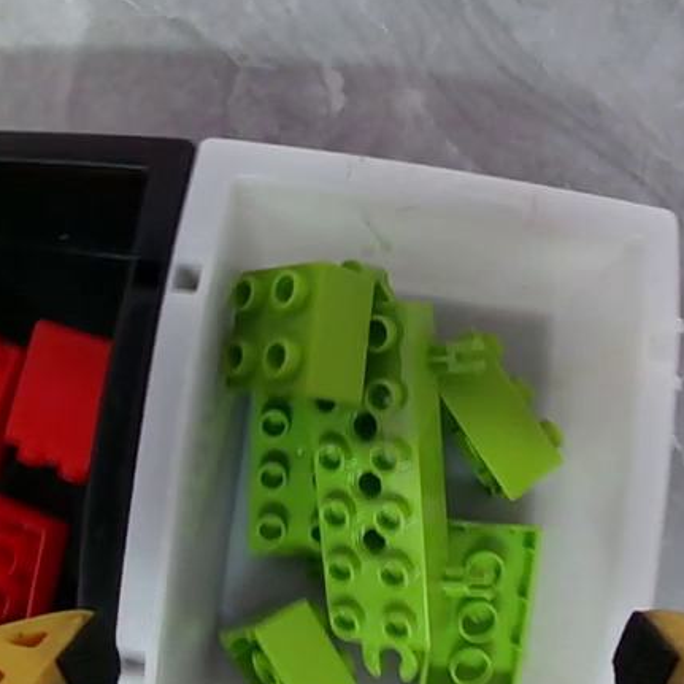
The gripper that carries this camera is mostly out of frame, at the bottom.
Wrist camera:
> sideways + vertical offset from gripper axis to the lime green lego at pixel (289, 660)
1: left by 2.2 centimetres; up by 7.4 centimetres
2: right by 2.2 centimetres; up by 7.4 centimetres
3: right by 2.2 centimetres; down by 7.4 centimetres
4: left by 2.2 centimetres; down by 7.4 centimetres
4
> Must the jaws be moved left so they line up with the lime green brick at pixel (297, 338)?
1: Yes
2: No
1
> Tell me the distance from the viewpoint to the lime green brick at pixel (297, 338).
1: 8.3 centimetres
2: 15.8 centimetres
2
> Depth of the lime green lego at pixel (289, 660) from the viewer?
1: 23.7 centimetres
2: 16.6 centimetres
2
